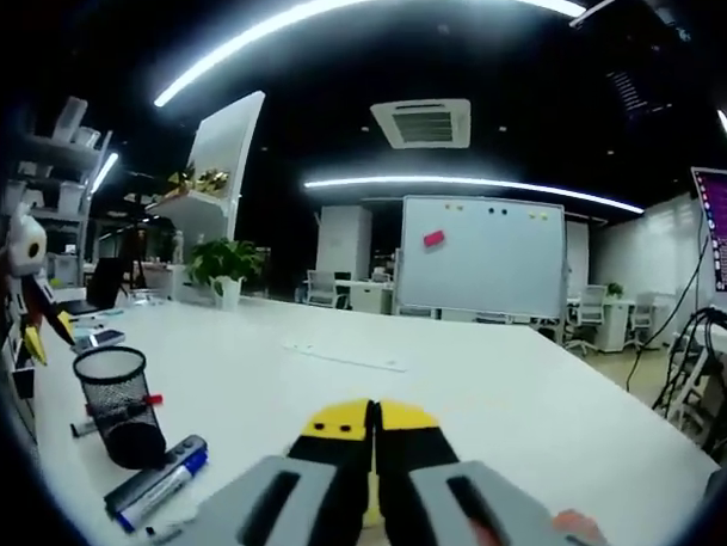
> what depth is the surface at (345, 158) at
a. 3.57 meters
b. 1.67 meters
c. 2.44 meters
d. 1.15 meters
a
> From where the camera is, is the surface at (517, 437) the more distant one compared to the surface at (250, 302)?
a. No
b. Yes
a
> What is the true 3D distance from the surface at (302, 421) to the surface at (386, 196)?
a. 2.99 meters
b. 5.64 meters
b
> Would you say the surface at (438, 356) or the surface at (386, 196) is farther from the camera?
a. the surface at (386, 196)
b. the surface at (438, 356)
a
> In terms of distance from the camera, does the surface at (302, 421) exceed the surface at (466, 283)?
a. Yes
b. No
b
